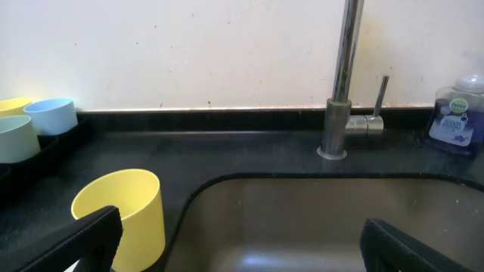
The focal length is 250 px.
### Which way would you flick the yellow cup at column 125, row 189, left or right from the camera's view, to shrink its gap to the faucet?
Right.

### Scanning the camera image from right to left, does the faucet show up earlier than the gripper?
Yes.

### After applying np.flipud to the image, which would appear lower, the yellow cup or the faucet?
The faucet.

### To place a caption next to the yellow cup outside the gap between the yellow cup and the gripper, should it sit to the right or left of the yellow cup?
Left.

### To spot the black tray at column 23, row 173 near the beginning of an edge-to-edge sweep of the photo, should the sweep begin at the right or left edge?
Left.

